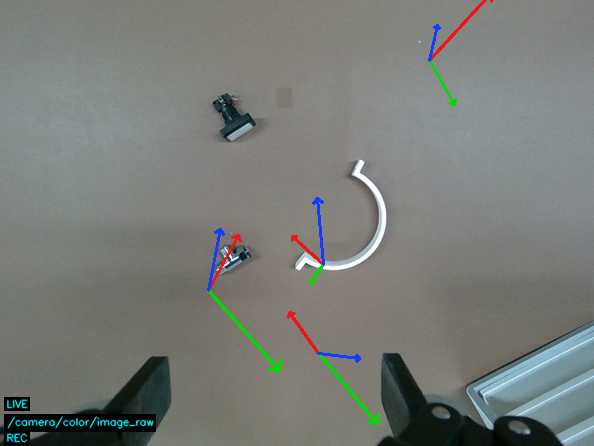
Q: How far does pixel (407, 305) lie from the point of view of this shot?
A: I'd estimate 592 millimeters.
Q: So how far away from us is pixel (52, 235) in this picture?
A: Roughly 577 millimeters from the viewpoint.
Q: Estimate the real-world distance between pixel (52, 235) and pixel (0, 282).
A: They're about 124 millimeters apart.
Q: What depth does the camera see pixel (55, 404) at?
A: Pixel (55, 404) sits about 623 millimeters away.
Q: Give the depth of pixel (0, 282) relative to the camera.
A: It's roughly 591 millimeters from the lens.
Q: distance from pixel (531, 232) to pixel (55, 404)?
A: approx 854 millimeters
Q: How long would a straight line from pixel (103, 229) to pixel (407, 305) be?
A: Just about 510 millimeters.
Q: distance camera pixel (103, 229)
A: It's about 575 millimeters away.
